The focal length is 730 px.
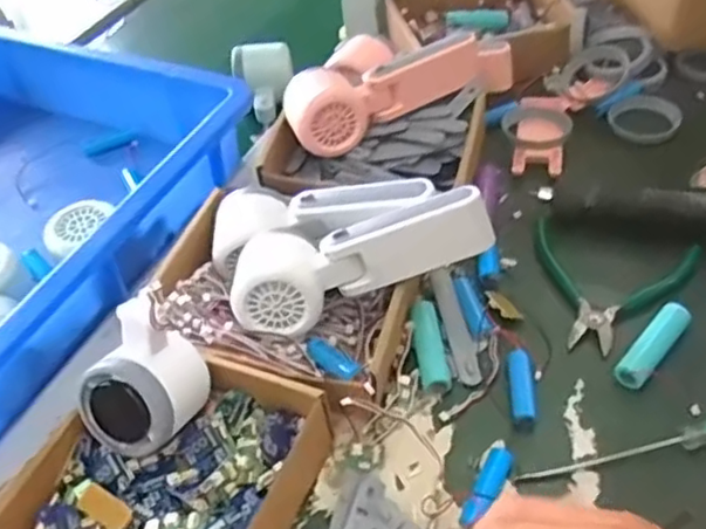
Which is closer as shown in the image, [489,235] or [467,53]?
[489,235]

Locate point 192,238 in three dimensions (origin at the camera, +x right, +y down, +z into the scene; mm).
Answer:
(-112, -18, 509)

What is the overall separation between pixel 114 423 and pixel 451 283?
9.69 inches

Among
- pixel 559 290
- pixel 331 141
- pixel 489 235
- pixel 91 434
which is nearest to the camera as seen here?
pixel 91 434

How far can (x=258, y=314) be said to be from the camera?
0.461m

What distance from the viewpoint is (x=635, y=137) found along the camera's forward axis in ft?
2.057

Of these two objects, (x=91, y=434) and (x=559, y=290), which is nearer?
(x=91, y=434)

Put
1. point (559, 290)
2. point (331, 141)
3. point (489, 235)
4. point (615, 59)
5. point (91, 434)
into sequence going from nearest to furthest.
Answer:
point (91, 434), point (489, 235), point (559, 290), point (331, 141), point (615, 59)

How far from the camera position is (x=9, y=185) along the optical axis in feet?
2.154

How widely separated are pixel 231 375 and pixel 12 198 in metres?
0.335

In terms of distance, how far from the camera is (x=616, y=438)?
1.427 ft

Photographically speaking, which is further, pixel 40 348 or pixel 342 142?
pixel 342 142

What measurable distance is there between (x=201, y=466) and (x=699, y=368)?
31.9 centimetres

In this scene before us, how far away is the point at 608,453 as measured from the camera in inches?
16.90

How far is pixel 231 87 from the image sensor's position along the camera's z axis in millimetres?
612

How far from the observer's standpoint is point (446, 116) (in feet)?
1.968

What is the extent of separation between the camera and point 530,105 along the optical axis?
2.161 ft

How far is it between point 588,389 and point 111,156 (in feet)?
1.522

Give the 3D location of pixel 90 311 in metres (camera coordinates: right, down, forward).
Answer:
(-0.187, 0.034, 0.519)

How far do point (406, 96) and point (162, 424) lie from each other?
330 millimetres

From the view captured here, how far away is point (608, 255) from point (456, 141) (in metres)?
0.148

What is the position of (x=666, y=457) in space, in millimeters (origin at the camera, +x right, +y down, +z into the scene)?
(180, 111, 423)

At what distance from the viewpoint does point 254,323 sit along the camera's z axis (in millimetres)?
465
